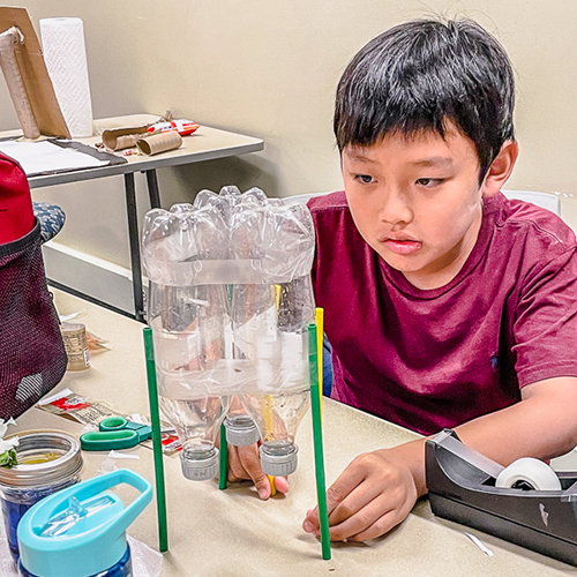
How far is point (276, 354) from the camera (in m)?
0.704
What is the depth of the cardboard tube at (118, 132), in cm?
209.6
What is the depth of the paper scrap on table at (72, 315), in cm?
130.1
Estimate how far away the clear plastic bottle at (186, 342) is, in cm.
70.3
